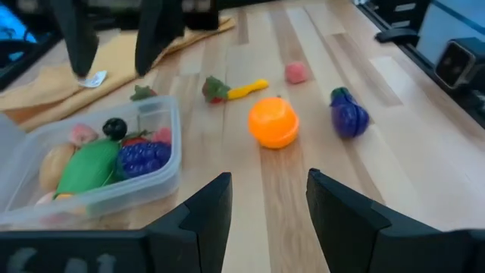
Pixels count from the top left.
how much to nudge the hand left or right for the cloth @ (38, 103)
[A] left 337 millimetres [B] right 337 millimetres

A

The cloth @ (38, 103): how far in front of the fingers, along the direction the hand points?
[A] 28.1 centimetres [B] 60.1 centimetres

A

